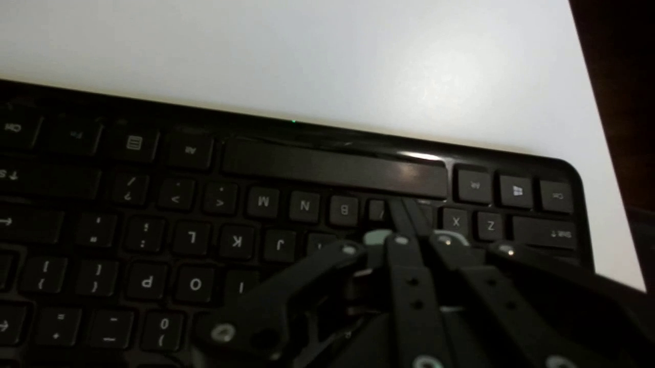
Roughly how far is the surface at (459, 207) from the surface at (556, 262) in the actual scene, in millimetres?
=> The distance is about 76 mm.
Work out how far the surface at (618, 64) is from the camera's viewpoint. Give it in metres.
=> 1.179 m, roughly.
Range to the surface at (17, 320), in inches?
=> About 5.6 in.
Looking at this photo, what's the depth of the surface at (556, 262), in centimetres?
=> Approximately 11.5 cm.
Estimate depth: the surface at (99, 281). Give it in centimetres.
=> Approximately 15.1 cm.
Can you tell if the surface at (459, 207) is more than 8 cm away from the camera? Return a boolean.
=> true
